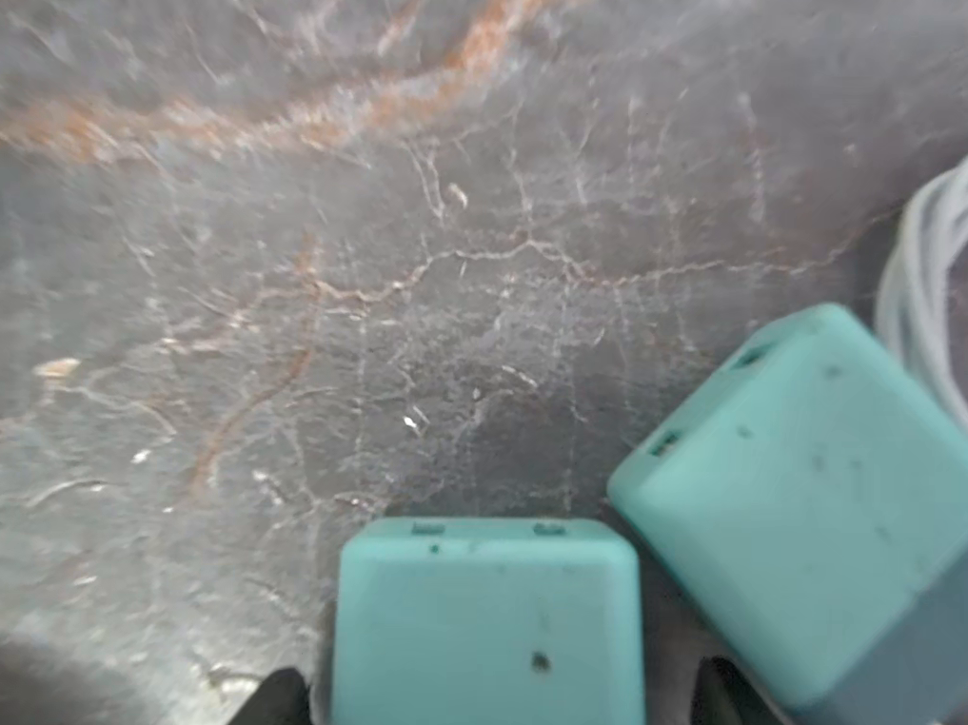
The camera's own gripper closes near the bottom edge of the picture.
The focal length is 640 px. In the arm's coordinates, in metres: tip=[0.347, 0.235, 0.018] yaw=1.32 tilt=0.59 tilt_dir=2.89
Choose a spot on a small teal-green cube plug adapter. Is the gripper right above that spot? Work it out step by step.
Small teal-green cube plug adapter: at (483, 631)
Spot straight below the gripper: (495, 720)
Offset right in the picture: about -0.002 m
Offset up in the picture: about 0.016 m
Picture right, in the arm's axes = (cos(yaw), sin(yaw)) = (cos(1.32), sin(1.32)) = (0.248, 0.969)
Picture up, in the arm's axes = (-sin(yaw), cos(yaw)) = (-0.969, 0.248)
Move = offset right * picture right + offset up * picture up = -0.002 * (0.248, 0.969) + 0.016 * (-0.969, 0.248) = (-0.016, 0.002) m
Goal = tip + move = (0.347, 0.235) + (-0.016, 0.002) = (0.331, 0.237) m
Length of the move = sqrt((-0.016)^2 + 0.002^2) = 0.016 m
Lined up (within 0.02 m)? 0.016 < 0.02, so yes
